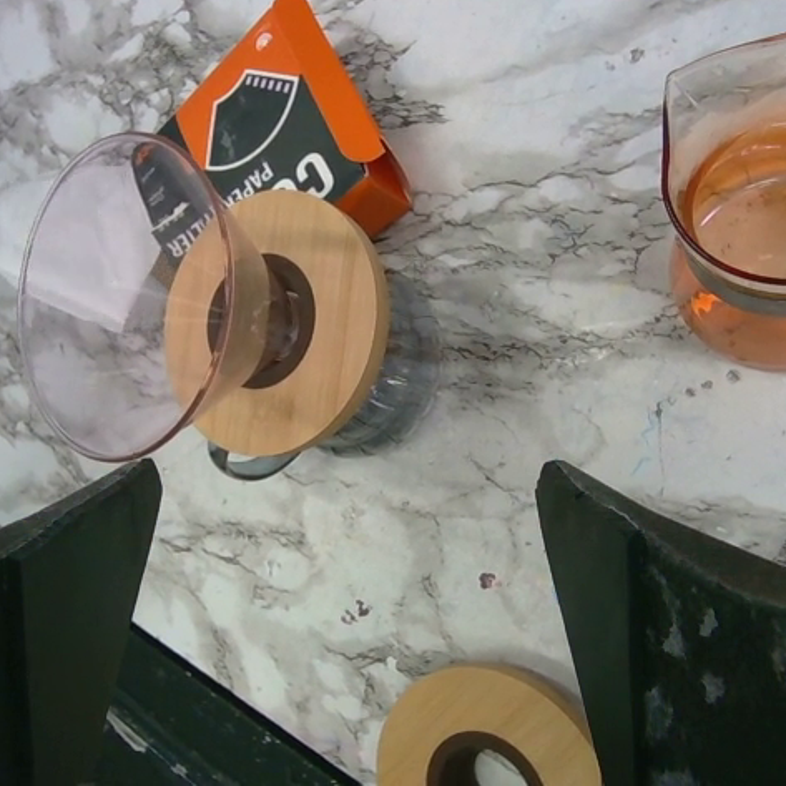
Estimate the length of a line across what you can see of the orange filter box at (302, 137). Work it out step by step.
Actual span ≈ 14.2 cm
Edges: (225, 58), (387, 224)
Apparent span = √((387 − 225)² + (224 − 58)²) = 232 px
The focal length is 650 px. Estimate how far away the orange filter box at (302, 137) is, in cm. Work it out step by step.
Distance from the camera = focal length × actual span / apparent span = 650 × 14.2 / 232 = 39.8 cm
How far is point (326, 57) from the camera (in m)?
0.35
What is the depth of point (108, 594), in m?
0.12
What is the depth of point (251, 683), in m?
0.41
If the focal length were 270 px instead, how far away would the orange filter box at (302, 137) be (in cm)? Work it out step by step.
Distance from the camera = focal length × actual span / apparent span = 270 × 14.2 / 232 = 16.5 cm
